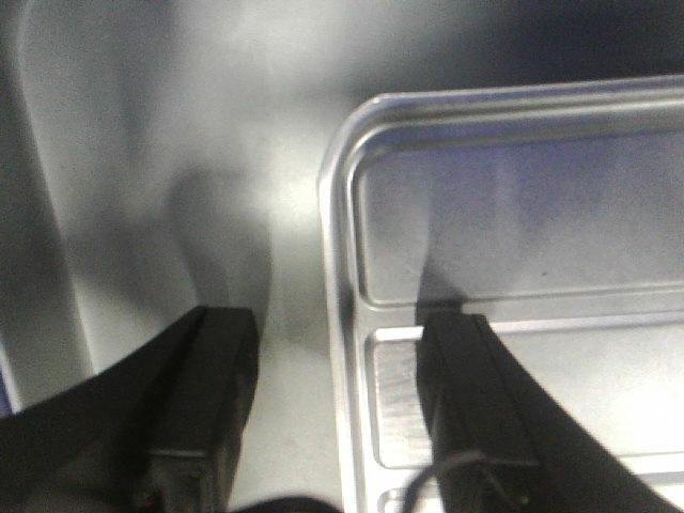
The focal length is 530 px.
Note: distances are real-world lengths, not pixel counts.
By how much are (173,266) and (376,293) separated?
0.050 m

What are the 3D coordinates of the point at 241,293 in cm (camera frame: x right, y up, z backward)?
(-2.2, -1.5, -12.8)

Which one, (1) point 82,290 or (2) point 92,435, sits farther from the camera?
(1) point 82,290

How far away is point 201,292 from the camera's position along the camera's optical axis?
129 mm

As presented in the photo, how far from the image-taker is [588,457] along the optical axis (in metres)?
0.073

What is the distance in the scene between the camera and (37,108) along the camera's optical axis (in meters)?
0.122

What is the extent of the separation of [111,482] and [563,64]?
112 millimetres

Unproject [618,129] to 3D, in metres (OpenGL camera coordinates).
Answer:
(0.059, 0.021, -0.108)

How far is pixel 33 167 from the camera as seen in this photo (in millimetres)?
124

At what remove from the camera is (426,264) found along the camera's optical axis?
0.117 meters

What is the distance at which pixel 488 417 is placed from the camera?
0.274 ft

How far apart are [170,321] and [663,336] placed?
11.4cm

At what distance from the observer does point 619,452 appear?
0.124 metres

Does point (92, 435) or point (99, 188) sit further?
point (99, 188)

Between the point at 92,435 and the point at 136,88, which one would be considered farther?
the point at 136,88

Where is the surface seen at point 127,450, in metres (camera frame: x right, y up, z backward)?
(-0.029, -0.031, -0.075)

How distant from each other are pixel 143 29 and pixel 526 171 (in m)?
0.088

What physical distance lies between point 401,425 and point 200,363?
2.10 inches

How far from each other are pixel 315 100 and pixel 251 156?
0.064 ft

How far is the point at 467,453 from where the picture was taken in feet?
0.257

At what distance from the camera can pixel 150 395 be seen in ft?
0.274
